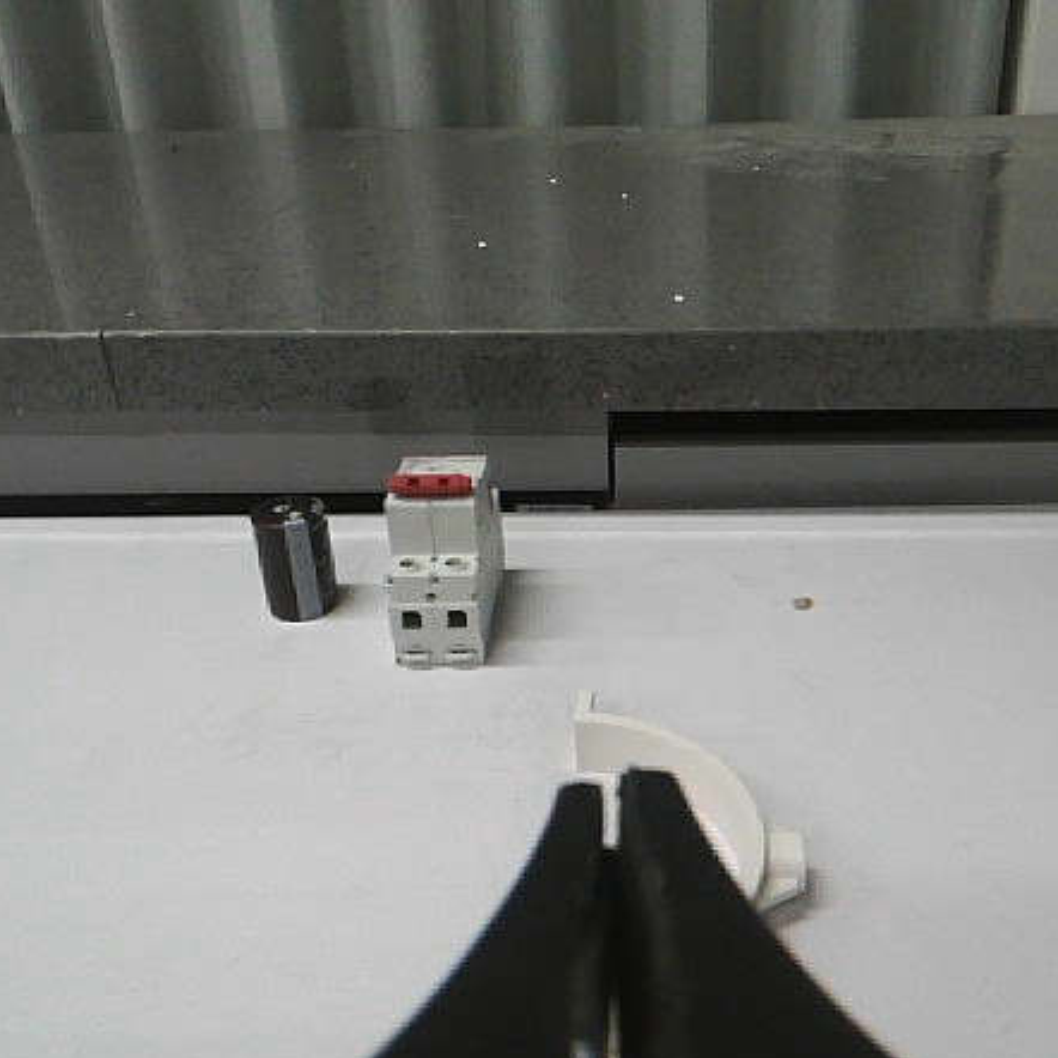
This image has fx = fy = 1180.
Query: Give the pixel coordinates of a black cylinder.
Result: column 295, row 556
Query: At which pixel can you see the red switch, and how far away, in metres?
Result: column 444, row 566, 0.45 meters
